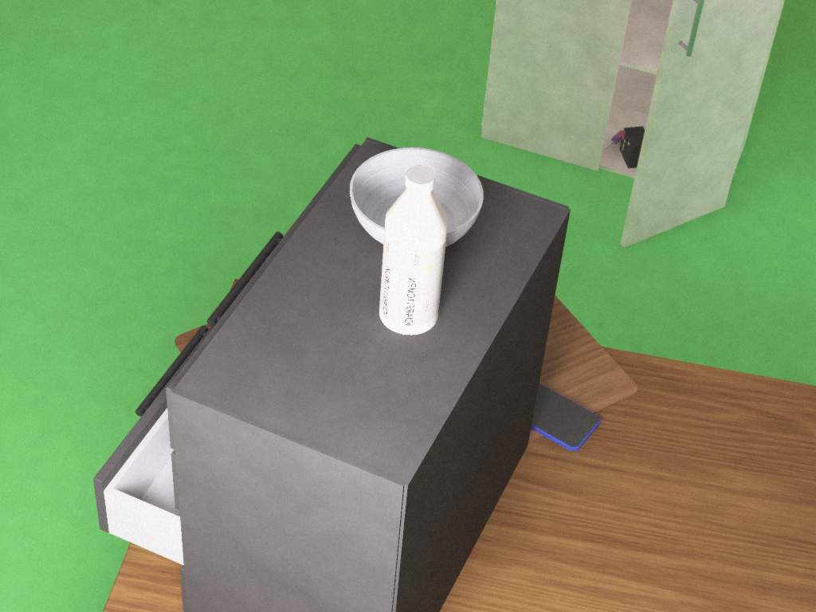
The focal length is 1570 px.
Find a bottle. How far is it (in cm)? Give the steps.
Location: (413, 256)
Edge pixels: (383, 247), (444, 252)
Size in the image = √((444 − 383)² + (252 − 247)²) = 61 px
True size ≈ 6.4 cm
Distance = focal length × true size ÷ size in the image = 1570 × 6.4 ÷ 61 = 164.7 cm
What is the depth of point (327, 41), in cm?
389.0
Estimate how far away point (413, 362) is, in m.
1.689
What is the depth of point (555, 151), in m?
3.609
